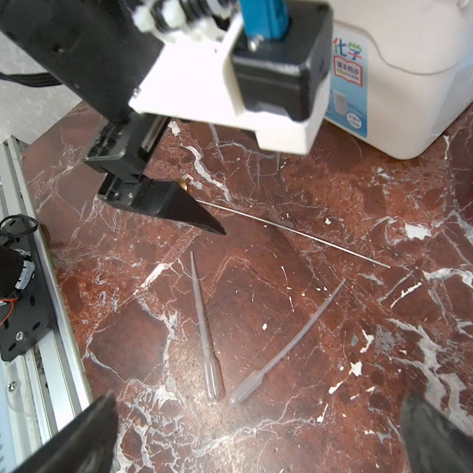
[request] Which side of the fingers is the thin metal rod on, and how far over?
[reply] 3.8 centimeters left
